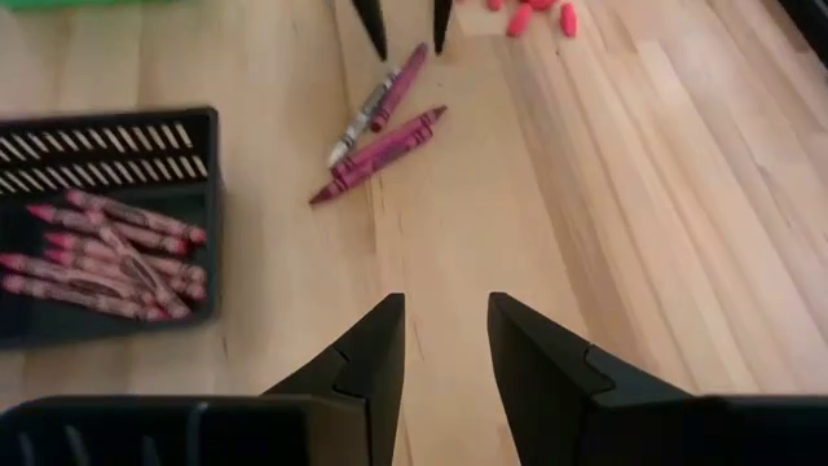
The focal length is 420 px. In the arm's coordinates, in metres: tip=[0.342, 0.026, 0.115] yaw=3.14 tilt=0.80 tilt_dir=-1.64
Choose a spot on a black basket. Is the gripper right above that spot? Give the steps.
Black basket: pixel (139, 157)
Going straight down, the gripper lands at: (415, 368)
Gap right in the picture ≈ -0.153 m
Gap up in the picture ≈ 0.106 m
Picture right, in the arm's axes = (cos(yaw), sin(yaw)) = (cos(3.14), sin(3.14)) = (-1.000, 0.002)
Picture up, in the arm's axes = (-sin(yaw), cos(yaw)) = (-0.002, -1.000)
Move = gap right · picture right + gap up · picture up = -0.153 · (-1.000, 0.002) + 0.106 · (-0.002, -1.000) = (0.153, -0.106) m
New position = tip + move = (0.342, 0.026) + (0.153, -0.106) = (0.495, -0.080) m
Distance to move = √(0.153² + (-0.106)²) = 0.186 m
Lined up (within 0.02 m)? 0.186 ≥ 0.02, so no
